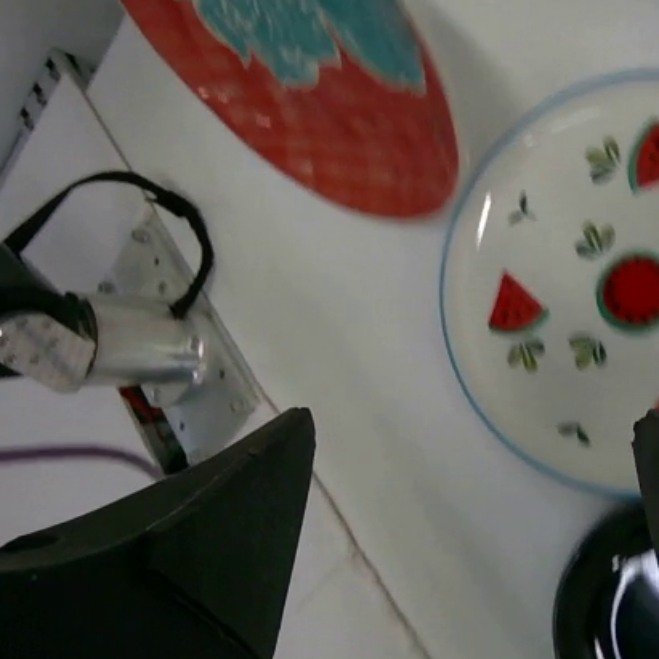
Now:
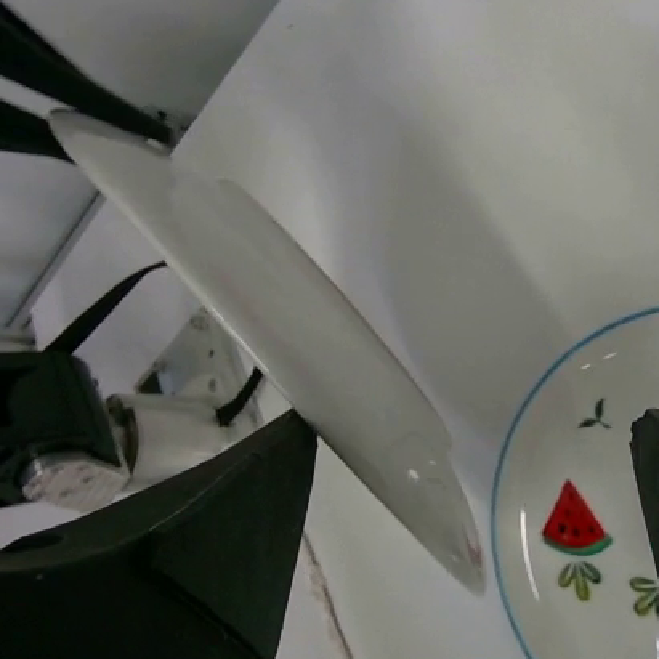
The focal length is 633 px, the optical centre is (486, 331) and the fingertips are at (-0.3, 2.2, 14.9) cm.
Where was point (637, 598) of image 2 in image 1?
[577, 355]
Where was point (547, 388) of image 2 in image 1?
[476, 194]
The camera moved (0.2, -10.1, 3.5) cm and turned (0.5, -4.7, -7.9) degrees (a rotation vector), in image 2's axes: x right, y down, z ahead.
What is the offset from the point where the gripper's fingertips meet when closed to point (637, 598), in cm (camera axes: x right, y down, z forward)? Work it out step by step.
Match in image 1: (577, 355)
Lens distortion: small
Corrected for the turn = (577, 355) rotated by (-0.5, 4.7, 7.9) degrees = (626, 377)
Parallax in y = 377 - 598 = -221 px
Pixels from centre = 377 - 331 = 46 px
Depth = (focal length * move down - pixels from centre * move ahead) / parallax = (633 * (-10.1) - 46 * 3.5) / (-221) = (-6393.3 - 161) / (-221) = -6554.3 / (-221) = 29.7 cm
Right of the camera = (x - centre x) * depth / focal length = (637 - 486) * 29.7 / 633 = 7.1 cm
Down from the camera = (y - centre y) * depth / focal length = (598 - 331) * 29.7 / 633 = 12.5 cm
Offset = (right, down, depth) - fingertips = (7.1, 12.5, 29.7) - (-0.3, 2.2, 14.9) = (7.4, 10.3, 14.8) cm
Between the fingers? no
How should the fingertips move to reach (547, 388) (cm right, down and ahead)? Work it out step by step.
Match in image 1: (476, 194)
Lens distortion: small
Corrected for the turn = (476, 194) rotated by (-0.5, 4.7, 7.9) degrees = (546, 203)
Parallax in y = 203 - 388 = -185 px
Pixels from centre = 203 - 331 = -128 px
Depth = (focal length * move down - pixels from centre * move ahead) / parallax = (633 * (-10.1) - (-128) * 3.5) / (-185) = (-6393.3 - (-448)) / (-185) = -5945.3 / (-185) = 32.1 cm
Right of the camera = (x - centre x) * depth / focal length = (547 - 486) * 32.1 / 633 = 3.1 cm
Down from the camera = (y - centre y) * depth / focal length = (388 - 331) * 32.1 / 633 = 2.9 cm
Offset = (right, down, depth) - fingertips = (3.1, 2.9, 32.1) - (-0.3, 2.2, 14.9) = (3.4, 0.7, 17.2) cm
Between the fingers? no
